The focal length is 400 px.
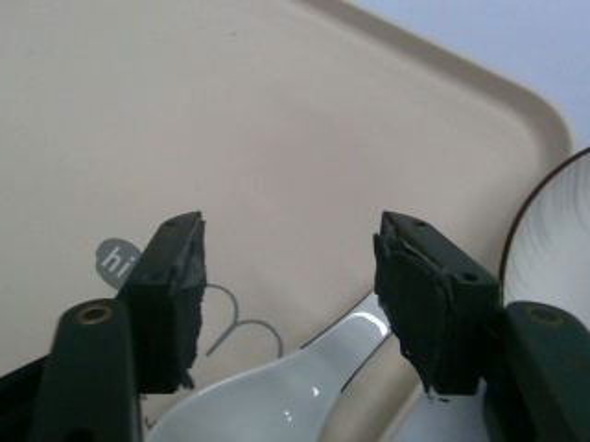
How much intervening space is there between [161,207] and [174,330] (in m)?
0.11

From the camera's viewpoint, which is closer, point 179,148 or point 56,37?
point 179,148

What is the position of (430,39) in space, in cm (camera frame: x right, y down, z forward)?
(6.9, -9.3, 21.1)

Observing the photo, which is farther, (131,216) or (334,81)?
(334,81)

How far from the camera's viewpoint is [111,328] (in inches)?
2.44

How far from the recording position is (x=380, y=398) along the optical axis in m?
0.14

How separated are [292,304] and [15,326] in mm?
110

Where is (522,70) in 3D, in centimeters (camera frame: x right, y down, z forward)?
(11.8, -7.8, 21.9)

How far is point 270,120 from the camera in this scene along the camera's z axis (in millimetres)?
198

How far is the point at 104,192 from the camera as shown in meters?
0.18

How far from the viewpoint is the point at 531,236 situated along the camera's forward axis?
0.488 ft

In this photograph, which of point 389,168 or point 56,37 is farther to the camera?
point 56,37

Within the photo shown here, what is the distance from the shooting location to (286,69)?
0.700ft

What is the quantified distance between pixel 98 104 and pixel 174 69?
0.04m

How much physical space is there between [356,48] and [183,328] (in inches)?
7.54

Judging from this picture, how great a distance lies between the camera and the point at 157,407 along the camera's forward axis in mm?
133

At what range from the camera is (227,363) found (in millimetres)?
145

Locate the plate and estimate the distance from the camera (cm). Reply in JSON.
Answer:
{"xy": [587, 240], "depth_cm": 16.2}
